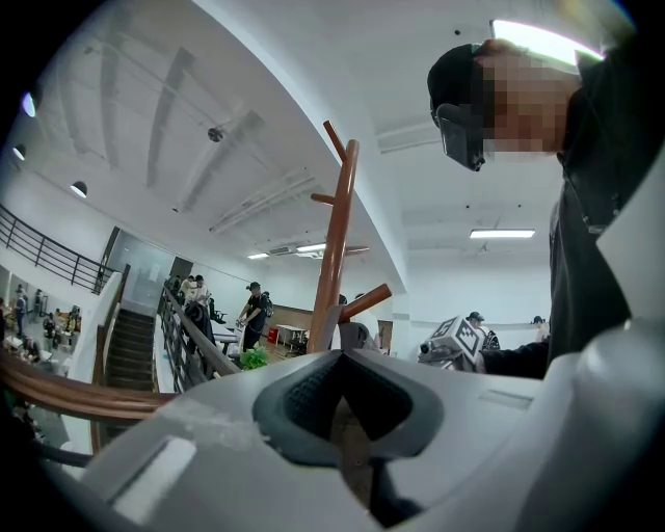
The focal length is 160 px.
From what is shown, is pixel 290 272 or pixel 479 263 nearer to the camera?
pixel 479 263

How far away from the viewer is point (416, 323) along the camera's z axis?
331.9 cm

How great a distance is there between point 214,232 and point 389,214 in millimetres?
5182

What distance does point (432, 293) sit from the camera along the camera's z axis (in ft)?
10.936

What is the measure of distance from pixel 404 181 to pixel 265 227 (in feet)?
11.660

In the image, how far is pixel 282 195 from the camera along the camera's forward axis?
2.719 meters

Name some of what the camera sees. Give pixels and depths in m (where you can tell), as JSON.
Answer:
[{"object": "railing", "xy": [188, 344]}, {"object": "rack", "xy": [335, 261], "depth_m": 0.218}]

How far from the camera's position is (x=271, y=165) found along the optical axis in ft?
7.359

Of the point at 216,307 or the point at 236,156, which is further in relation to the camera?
the point at 216,307

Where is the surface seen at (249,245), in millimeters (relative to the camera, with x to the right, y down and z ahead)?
(-3264, -870, 5543)

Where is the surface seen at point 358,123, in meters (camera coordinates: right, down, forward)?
(0.236, -1.449, 1.222)

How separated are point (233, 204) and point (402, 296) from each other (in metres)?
4.696

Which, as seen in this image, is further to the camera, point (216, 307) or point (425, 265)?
point (216, 307)

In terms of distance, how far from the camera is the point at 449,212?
2481 millimetres

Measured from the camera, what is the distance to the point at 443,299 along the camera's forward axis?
10.450 ft

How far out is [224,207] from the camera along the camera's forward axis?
342.5 cm

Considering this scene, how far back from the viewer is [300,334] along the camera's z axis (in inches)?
183.39

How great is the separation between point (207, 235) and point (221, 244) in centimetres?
61.3
